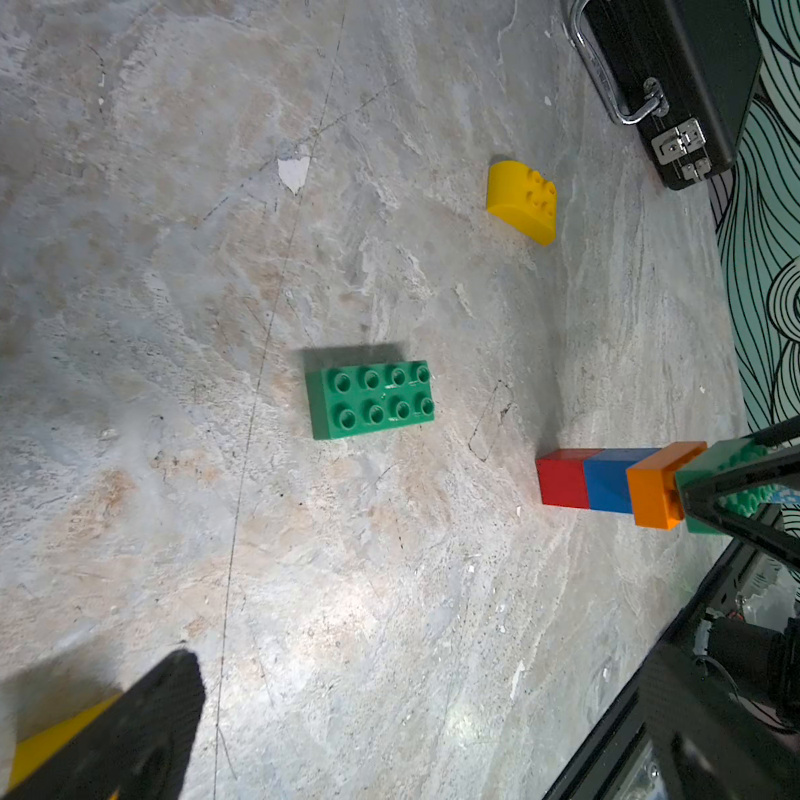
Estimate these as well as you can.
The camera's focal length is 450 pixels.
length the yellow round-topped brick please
close to 5.7 cm
